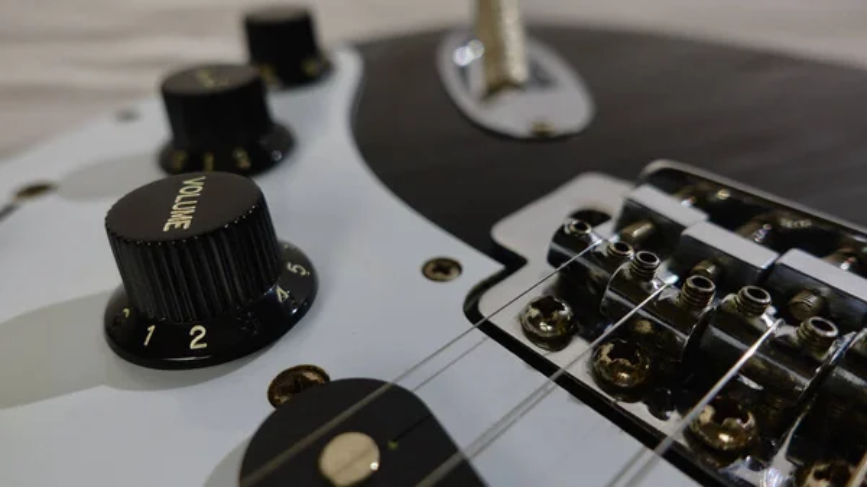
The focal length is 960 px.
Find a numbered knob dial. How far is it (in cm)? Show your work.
Position in the image: (201, 273)
Edge pixels: (119, 269), (315, 276)
Apparent size = sqrt((315 - 119)^2 + (276 - 269)^2) = 196 px
Real size ≈ 2.3 cm
Distance from the camera = focal length * real size / apparent size = 960 * 2.3 / 196 = 11.3 cm
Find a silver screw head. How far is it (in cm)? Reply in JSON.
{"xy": [548, 321], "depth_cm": 11.6}
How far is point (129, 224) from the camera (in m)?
0.110
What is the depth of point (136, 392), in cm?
11.4
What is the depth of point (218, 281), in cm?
11.1
